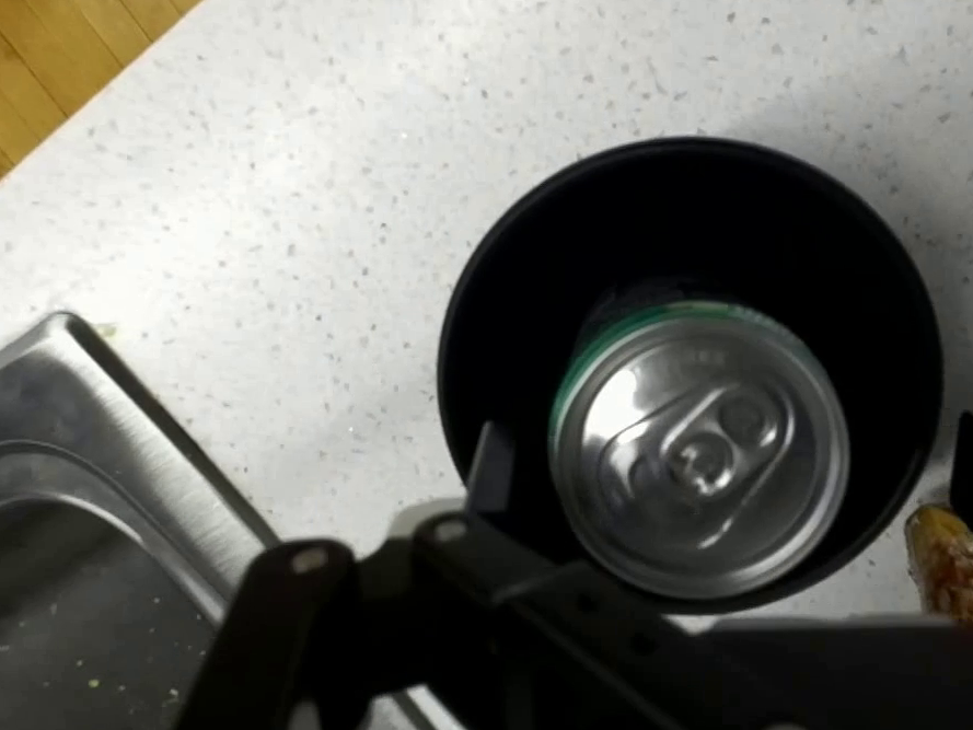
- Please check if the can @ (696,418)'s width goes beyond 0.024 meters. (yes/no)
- Yes.
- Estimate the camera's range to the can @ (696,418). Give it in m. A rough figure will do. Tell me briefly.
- Roughly 0.15 meters from the viewpoint.
